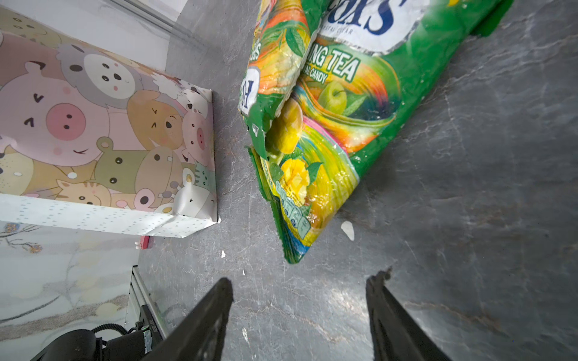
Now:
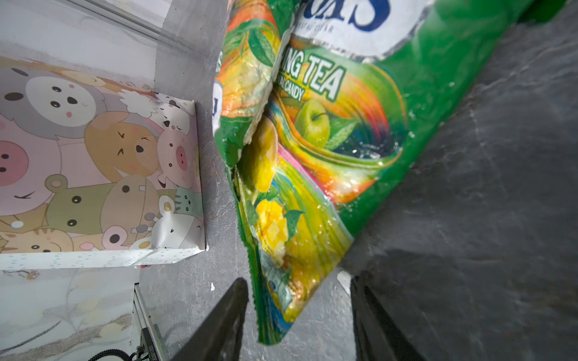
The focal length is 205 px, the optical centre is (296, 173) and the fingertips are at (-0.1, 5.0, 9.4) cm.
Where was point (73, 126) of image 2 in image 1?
[119, 98]
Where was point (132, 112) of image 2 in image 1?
[162, 93]
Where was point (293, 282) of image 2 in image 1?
[312, 214]
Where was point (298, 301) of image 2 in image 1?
[315, 228]
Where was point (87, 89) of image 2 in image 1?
[128, 69]
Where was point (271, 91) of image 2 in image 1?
[298, 77]
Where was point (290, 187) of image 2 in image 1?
[312, 146]
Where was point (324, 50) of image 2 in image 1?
[344, 46]
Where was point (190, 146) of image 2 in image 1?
[207, 129]
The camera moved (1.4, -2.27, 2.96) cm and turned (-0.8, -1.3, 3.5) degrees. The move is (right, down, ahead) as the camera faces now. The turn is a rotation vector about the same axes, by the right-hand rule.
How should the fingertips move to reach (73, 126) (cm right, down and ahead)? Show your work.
Match in image 1: (119, 98)
Lens distortion: small
With the camera's turn undone = (119, 98) rotated by (0.8, 1.3, -3.5) degrees = (122, 107)
Shift in x = 122 − 73 = 49 px
Pixels from centre = 122 − 296 = -174 px
Depth = (focal length × move right − pixels from centre × move ahead) ÷ shift = (205 × 1.4 − (-174) × 2.96) ÷ 49 = (287 − (-515.04)) ÷ 49 = 802.04 ÷ 49 = 16.4 cm
Right of the camera ≈ -17.9 cm
Down from the camera ≈ -3.5 cm
Offset = (right, down, depth) − fingertips = (-17.9, -3.5, 16.4) − (-0.1, 5.0, 9.4) = (-17.8, -8.5, 7.0) cm
If I closed now, would that point be between the fingertips? no
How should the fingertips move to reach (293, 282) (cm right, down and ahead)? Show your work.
Match in image 1: (312, 214)
Lens distortion: small
With the camera's turn undone = (312, 214) rotated by (0.8, 1.3, -3.5) degrees = (319, 210)
Shift in y = 210 − 282 = -72 px
Pixels from centre = 210 − 173 = 37 px
Depth = (focal length × move down − pixels from centre × move ahead) ÷ shift = (205 × (-2.27) − 37 × 2.96) ÷ (-72) = (-465.35 − 109.52) ÷ (-72) = -574.87 ÷ (-72) = 8.0 cm
Right of the camera ≈ -0.1 cm
Down from the camera ≈ 4.0 cm
Offset = (right, down, depth) − fingertips = (-0.1, 4.0, 8.0) − (-0.1, 5.0, 9.4) = (0.0, -1.0, -1.4) cm
If I closed now, would that point be between the fingertips? maybe
